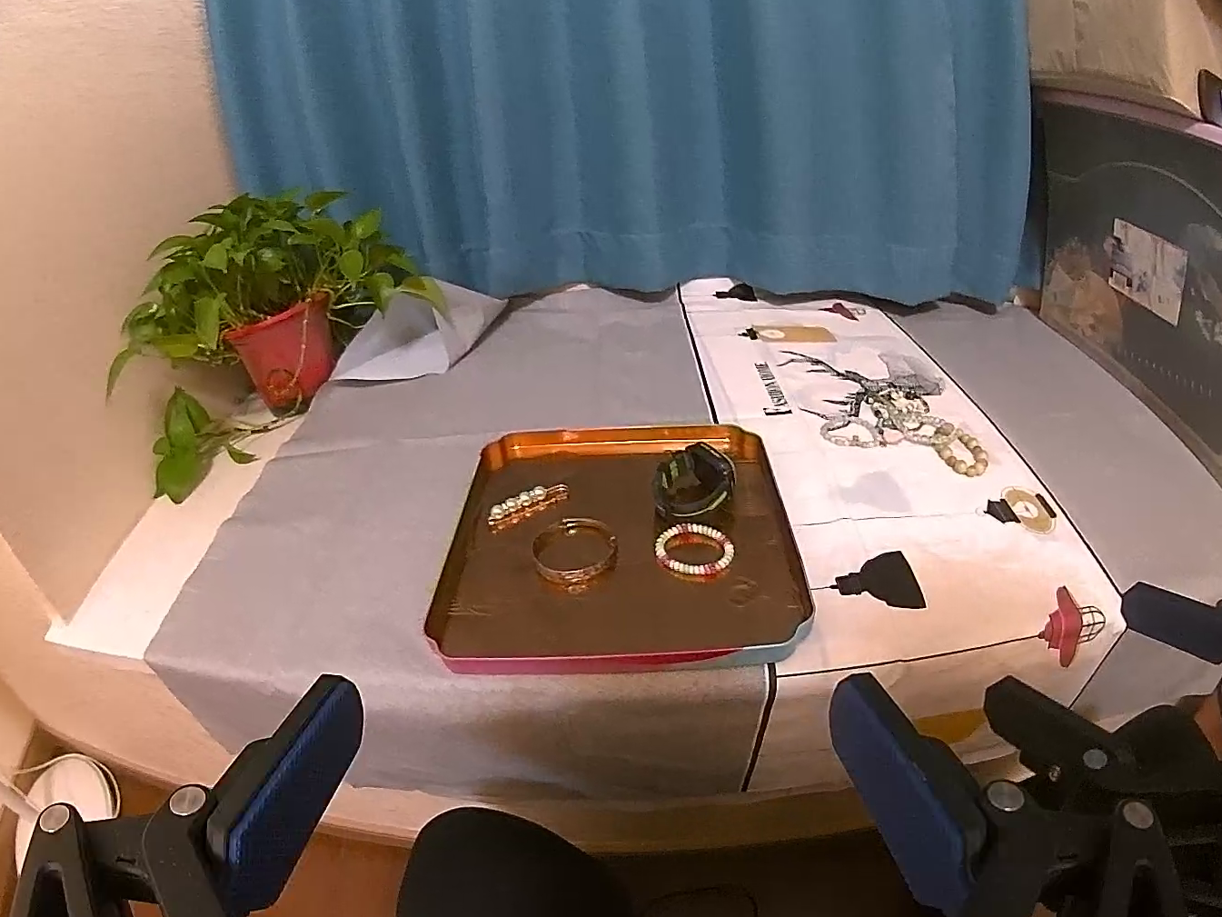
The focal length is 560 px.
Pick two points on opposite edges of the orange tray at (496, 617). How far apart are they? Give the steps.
Actual size ~ 26.0 cm
Edges: (447, 557), (794, 542)
Size in pixels = sqrt((794 - 447)**2 + (557 - 542)**2) = 347 px
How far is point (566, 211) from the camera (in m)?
0.771
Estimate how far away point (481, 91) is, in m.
0.596
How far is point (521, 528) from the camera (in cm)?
44.9
